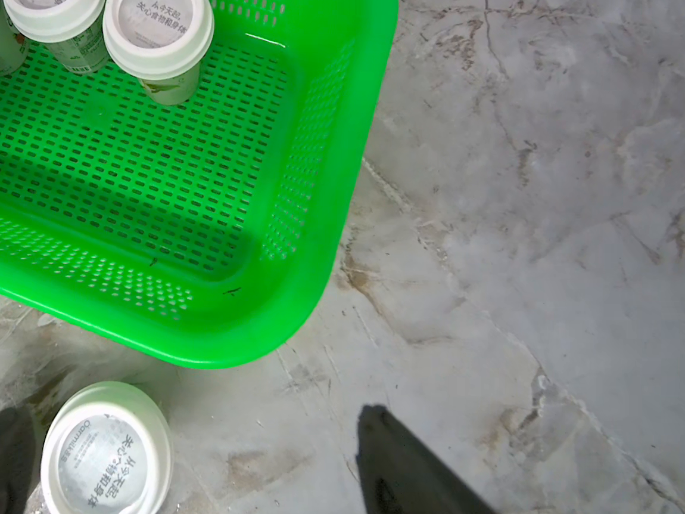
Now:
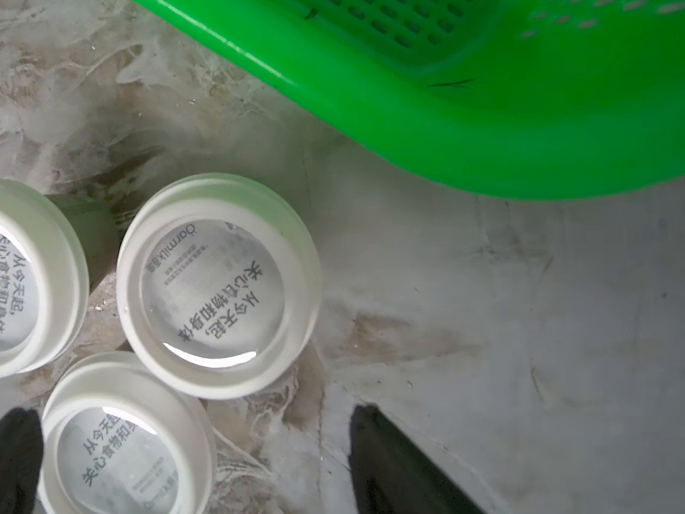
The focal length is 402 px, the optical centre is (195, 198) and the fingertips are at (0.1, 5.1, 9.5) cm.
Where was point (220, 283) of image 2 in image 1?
[109, 456]
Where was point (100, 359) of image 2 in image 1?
out of view
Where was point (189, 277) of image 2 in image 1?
[90, 458]
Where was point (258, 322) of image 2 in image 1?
[137, 477]
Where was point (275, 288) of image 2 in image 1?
[141, 449]
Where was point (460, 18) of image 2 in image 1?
[235, 249]
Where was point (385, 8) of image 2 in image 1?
[194, 251]
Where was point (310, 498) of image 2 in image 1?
out of view
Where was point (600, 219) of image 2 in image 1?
[346, 347]
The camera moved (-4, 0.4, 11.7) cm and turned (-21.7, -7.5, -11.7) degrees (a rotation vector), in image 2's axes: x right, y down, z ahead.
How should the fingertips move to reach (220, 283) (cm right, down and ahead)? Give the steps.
Same point in image 1: (109, 456)
Lens distortion: small
Corrected for the turn = (109, 456) rotated by (21.7, 7.5, 11.7) degrees = (143, 260)
Disparity in x = 143 - 220 = -77 px
Pixels from centre = 143 - 195 = -52 px
Depth = (focal length * move right - pixels from centre * move ahead) / disparity = (402 * (-4) - (-52) * 11.7) / (-77) = (-1608 - (-608.4)) / (-77) = -999.6 / (-77) = 13.0 cm
Right of the camera = (x - centre x) * depth / focal length = (220 - 195) * 13.0 / 402 = 0.8 cm
Down from the camera = (y - centre y) * depth / focal length = (283 - 198) * 13.0 / 402 = 2.7 cm
From the fingertips = (right, down, depth) - fingertips = (0.8, 2.7, 13.0) - (0.1, 5.1, 9.5) = (0.7, -2.4, 3.5) cm
If I closed now, would that point be between the fingertips? no
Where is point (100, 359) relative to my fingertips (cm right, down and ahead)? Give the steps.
Same point in image 1: out of view, so can't triangulate
Depth ≈ 15.4 cm
Right of the camera ≈ -3.6 cm
Down from the camera ≈ 5.7 cm
From the fingertips = (right, down, depth) - fingertips = (-3.6, 5.7, 15.4) - (0.1, 5.1, 9.5) = (-3.7, 0.6, 5.9) cm
If I closed now, would that point be between the fingertips? no
